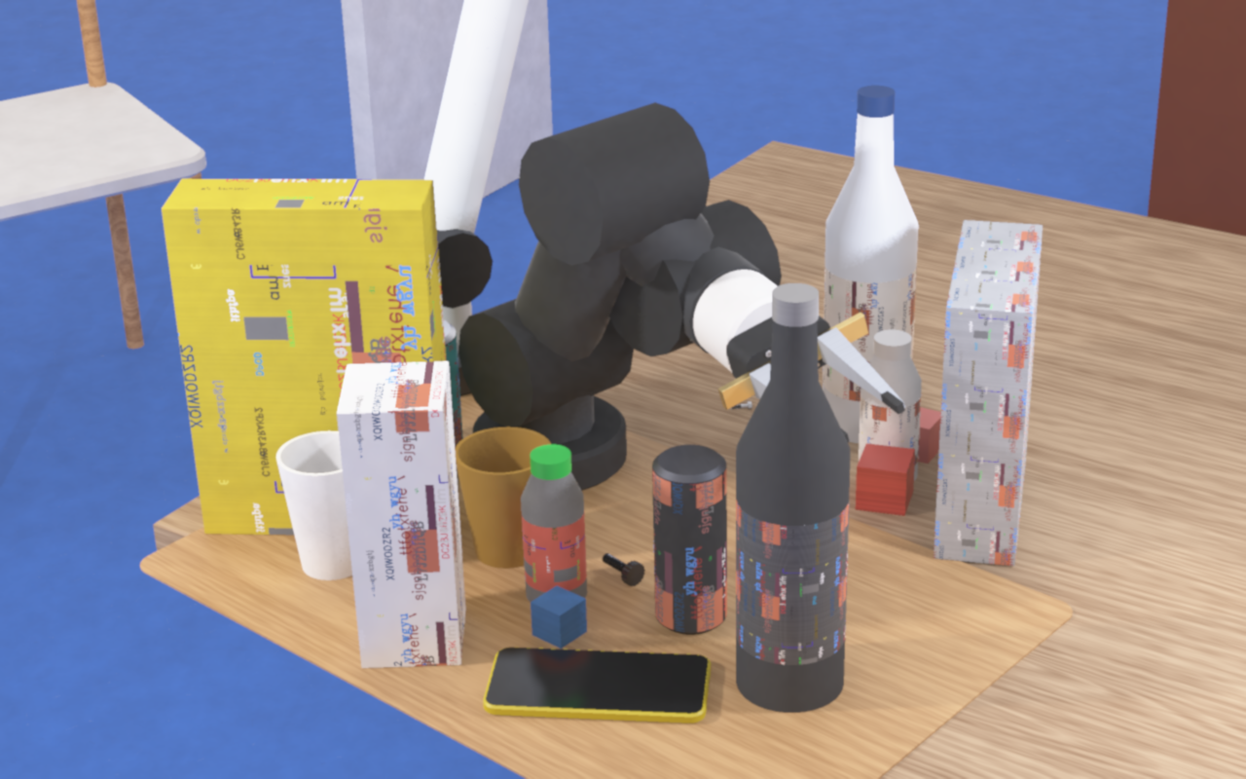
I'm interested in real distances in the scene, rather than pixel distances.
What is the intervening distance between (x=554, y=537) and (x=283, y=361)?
0.253 metres

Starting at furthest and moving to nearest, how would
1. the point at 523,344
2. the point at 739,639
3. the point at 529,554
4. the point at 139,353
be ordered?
the point at 139,353, the point at 523,344, the point at 529,554, the point at 739,639

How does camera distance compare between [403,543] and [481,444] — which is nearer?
[403,543]

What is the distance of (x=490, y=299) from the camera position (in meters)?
3.703

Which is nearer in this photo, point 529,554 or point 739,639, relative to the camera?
point 739,639

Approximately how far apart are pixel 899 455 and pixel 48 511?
174.6 cm

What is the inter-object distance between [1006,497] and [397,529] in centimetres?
46.3

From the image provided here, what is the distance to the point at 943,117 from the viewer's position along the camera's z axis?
4.459 metres

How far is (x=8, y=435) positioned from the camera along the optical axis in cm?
329.8

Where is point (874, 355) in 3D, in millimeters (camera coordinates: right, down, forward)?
(203, -27, 1709)

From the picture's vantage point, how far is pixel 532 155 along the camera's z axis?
157.8 cm

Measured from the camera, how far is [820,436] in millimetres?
1380

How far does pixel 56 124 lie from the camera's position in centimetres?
320.4

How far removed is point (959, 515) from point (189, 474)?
180.4cm

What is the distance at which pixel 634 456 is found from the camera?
1.792 metres

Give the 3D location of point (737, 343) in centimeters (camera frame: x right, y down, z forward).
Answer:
(8.4, -3.4, 155.3)

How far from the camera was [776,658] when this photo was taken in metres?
1.445
